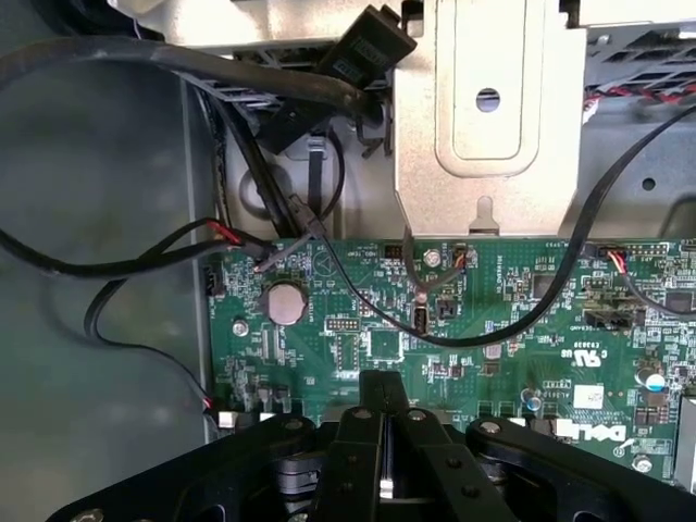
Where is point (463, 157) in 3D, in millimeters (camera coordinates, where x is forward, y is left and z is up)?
(114, -31, 29)

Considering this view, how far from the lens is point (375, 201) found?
21.4 centimetres

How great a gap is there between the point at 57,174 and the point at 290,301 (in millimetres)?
109

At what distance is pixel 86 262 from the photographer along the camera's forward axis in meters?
0.140

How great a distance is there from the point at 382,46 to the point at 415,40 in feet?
0.035

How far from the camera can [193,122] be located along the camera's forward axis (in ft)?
0.658

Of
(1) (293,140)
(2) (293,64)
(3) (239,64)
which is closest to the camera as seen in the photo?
(3) (239,64)

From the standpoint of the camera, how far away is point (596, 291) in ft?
0.640

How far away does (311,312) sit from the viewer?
0.212 m

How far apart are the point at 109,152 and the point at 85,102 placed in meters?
0.018

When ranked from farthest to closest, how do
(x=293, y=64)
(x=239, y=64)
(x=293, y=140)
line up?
(x=293, y=140)
(x=293, y=64)
(x=239, y=64)

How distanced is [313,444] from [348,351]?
0.109 meters

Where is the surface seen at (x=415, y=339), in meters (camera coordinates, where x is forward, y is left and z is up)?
(0.208, -0.033, -0.036)

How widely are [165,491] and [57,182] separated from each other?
100 mm

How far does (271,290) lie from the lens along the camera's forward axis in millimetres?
206

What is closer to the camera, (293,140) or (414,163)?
(414,163)

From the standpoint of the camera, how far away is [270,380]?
0.721 feet

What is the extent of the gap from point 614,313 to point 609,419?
0.175 ft

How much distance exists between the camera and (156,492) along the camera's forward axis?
78mm

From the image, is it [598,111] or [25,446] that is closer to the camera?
[25,446]

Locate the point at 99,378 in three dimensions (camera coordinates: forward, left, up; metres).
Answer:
(0.140, 0.082, -0.037)

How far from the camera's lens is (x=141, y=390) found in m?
0.164
